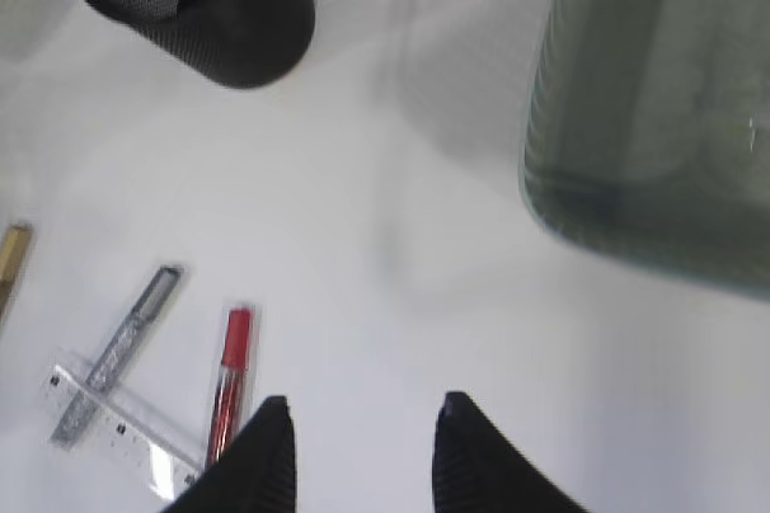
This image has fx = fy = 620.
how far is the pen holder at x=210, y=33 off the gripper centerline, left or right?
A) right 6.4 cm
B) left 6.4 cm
B
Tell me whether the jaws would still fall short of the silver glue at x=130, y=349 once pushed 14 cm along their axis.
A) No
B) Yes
B
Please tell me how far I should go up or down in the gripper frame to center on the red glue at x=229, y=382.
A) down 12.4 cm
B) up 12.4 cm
A
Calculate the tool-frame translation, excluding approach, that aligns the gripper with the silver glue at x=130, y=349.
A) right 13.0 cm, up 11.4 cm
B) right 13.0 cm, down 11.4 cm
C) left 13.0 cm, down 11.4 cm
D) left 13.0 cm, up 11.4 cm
C
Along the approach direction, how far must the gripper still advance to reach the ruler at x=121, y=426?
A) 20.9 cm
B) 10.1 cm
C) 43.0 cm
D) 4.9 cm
A
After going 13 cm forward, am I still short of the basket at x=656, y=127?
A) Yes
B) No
A
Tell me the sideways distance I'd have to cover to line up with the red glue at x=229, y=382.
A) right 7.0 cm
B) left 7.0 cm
B
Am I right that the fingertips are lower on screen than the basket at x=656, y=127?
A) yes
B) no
A
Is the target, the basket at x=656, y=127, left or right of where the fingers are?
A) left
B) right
B
